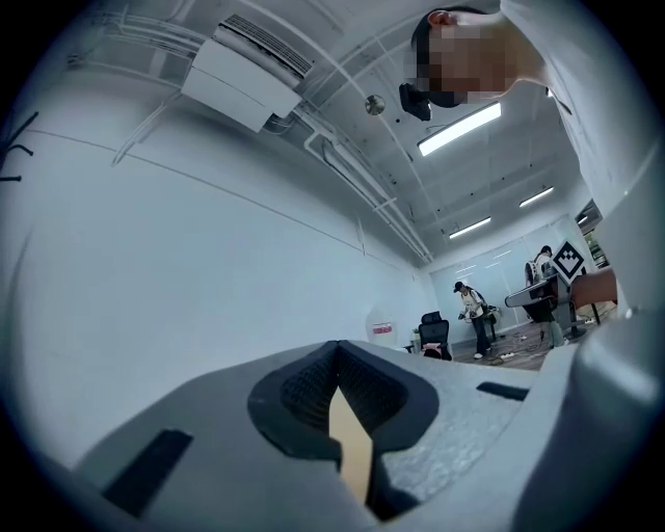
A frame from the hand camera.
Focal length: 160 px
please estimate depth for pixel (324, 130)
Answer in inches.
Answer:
50.7 inches
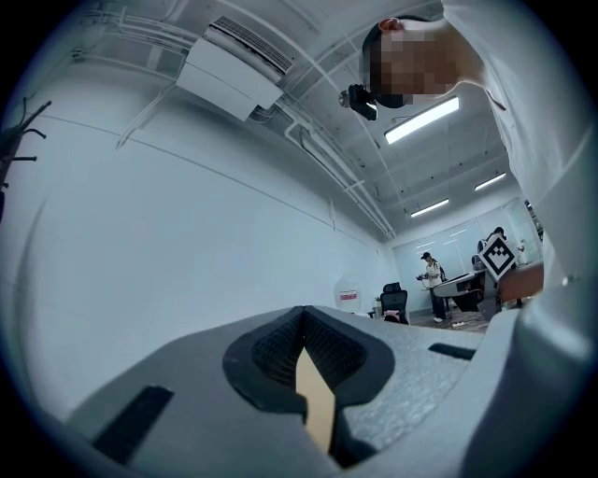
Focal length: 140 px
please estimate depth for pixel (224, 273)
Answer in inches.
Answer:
34.2 inches
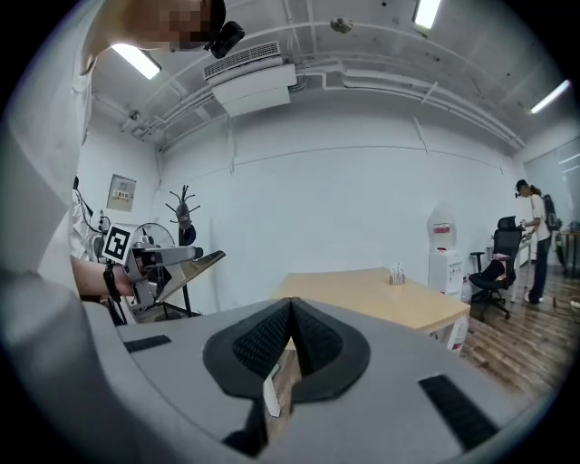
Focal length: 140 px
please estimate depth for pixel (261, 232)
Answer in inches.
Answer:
61.5 inches
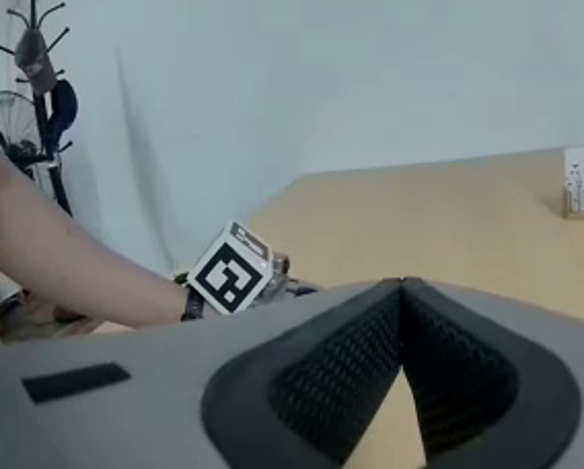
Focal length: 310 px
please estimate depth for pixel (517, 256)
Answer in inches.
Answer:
17.7 inches
